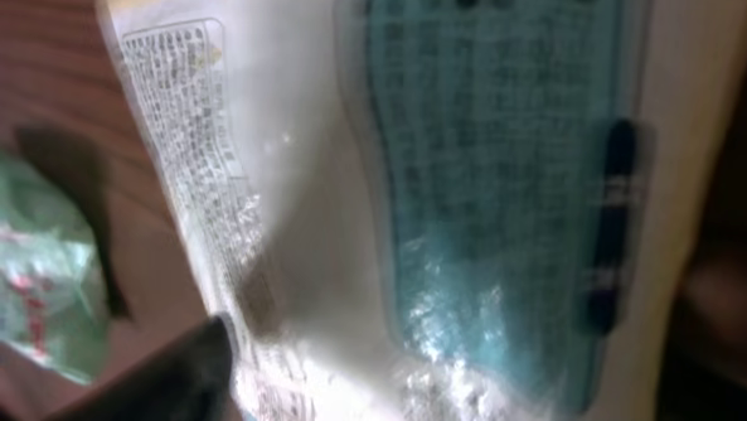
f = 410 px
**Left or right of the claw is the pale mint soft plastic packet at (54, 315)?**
left

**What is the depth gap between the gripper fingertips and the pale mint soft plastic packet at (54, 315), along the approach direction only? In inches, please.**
3.2

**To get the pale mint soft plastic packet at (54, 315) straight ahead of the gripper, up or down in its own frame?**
down

